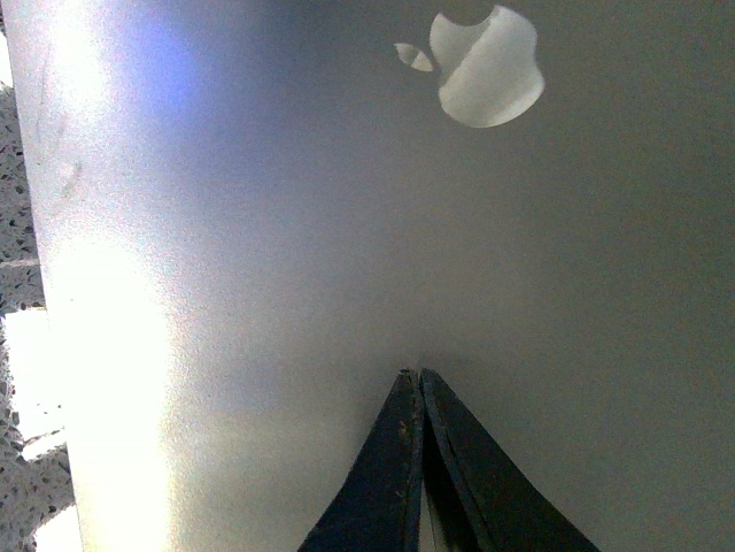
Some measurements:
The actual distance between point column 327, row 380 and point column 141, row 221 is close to 2.1 inches.
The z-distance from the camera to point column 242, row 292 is 4.0 inches.
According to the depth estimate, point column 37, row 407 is 4.0 inches from the camera.
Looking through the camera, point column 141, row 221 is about 3.9 inches away.
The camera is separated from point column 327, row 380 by 4.1 inches.
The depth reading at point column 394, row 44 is 4.3 inches.
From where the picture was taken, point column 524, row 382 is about 4.2 inches away.
